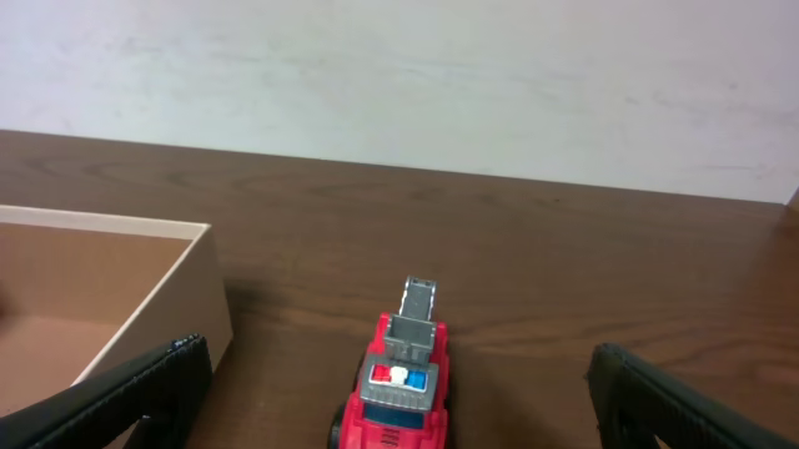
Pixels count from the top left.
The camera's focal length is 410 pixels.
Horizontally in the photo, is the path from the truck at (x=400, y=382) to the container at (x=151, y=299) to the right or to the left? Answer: left
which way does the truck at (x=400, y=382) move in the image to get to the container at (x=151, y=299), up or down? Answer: up
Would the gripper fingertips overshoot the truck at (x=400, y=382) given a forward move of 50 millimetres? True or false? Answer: false
